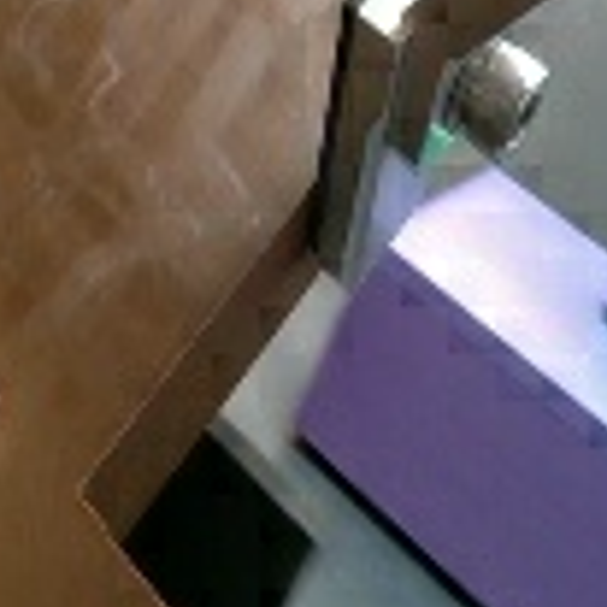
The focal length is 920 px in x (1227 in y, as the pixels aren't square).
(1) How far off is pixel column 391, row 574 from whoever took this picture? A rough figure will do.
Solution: 10 in
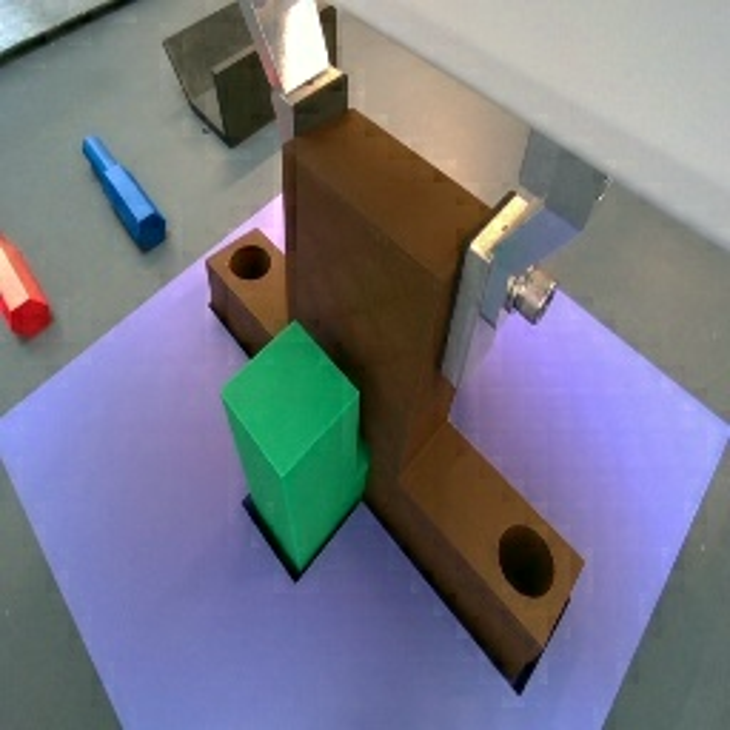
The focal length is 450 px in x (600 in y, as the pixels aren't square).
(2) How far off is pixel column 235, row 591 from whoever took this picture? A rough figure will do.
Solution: 6 in
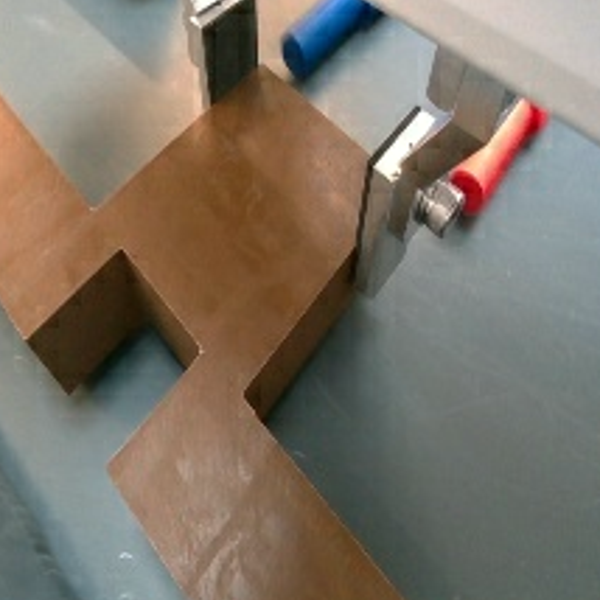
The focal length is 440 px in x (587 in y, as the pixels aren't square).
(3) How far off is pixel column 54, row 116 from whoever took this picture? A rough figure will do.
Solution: 7 in
